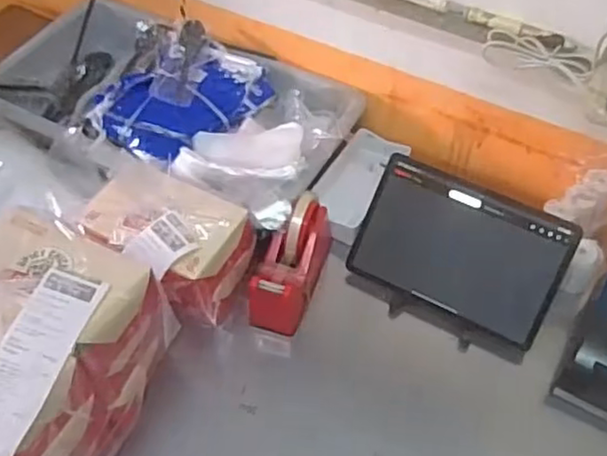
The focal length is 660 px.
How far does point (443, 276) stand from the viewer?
0.816 metres

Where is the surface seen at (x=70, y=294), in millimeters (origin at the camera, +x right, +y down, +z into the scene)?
(-213, 62, 613)

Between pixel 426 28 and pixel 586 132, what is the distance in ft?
0.777

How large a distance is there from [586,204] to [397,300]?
25.8cm

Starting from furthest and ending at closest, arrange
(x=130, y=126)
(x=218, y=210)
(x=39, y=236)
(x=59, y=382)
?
(x=130, y=126), (x=218, y=210), (x=39, y=236), (x=59, y=382)

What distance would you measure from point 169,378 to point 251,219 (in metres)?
0.212

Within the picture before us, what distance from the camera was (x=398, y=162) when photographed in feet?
2.720

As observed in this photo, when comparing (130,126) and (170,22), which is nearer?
(130,126)

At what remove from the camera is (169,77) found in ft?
3.025

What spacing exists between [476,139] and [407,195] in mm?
164

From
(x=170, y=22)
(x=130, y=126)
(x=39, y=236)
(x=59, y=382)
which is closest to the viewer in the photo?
(x=59, y=382)

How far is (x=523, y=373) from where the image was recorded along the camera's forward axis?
85.1 centimetres

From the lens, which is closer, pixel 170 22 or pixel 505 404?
pixel 505 404

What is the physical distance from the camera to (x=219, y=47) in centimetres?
97.9

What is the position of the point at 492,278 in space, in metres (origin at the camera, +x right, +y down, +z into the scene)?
(0.234, 0.062, 0.802)

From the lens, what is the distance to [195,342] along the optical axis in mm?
804

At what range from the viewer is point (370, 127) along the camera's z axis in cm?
95.3

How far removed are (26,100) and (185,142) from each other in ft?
0.903

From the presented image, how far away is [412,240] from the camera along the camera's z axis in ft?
2.690

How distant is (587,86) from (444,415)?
0.430 m

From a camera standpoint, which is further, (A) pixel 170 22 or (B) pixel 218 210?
(A) pixel 170 22

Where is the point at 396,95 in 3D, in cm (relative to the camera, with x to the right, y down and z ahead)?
(12.7, -18.1, 90.5)

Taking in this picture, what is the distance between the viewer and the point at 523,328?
0.790 metres
